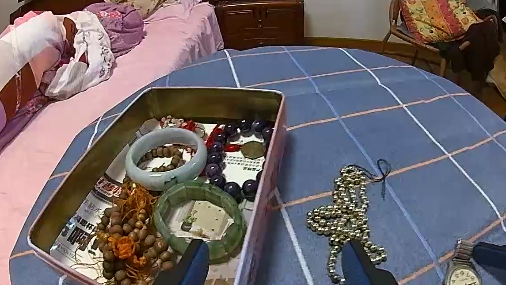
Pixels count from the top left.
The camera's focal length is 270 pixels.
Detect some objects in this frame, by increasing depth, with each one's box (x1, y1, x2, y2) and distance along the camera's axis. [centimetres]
green jade bangle: [152, 181, 246, 264]; 16.6 cm
pale white jade bangle: [125, 127, 207, 191]; 20.5 cm

